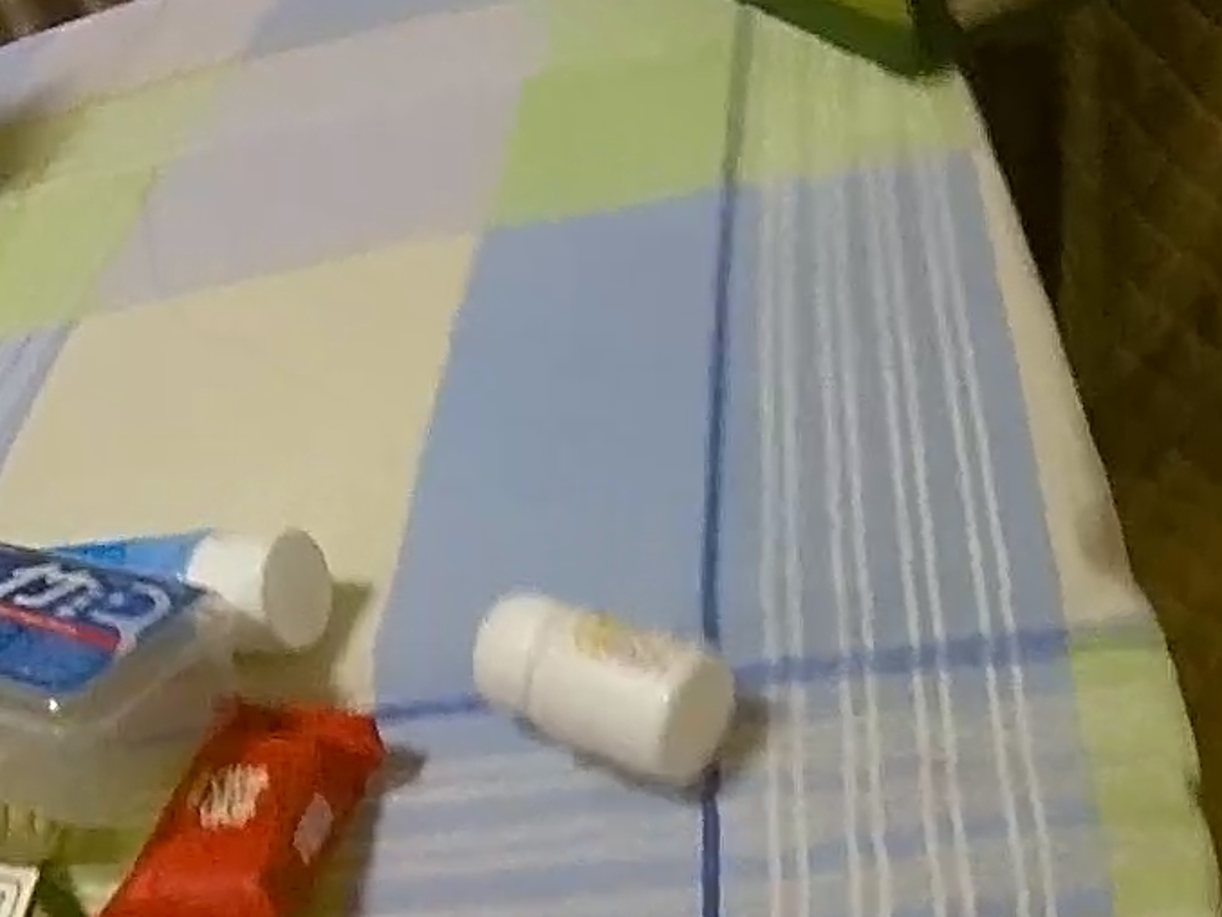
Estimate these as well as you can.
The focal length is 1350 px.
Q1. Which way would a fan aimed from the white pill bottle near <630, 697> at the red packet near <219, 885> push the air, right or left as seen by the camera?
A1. left

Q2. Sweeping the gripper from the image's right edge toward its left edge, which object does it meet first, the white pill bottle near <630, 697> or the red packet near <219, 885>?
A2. the white pill bottle

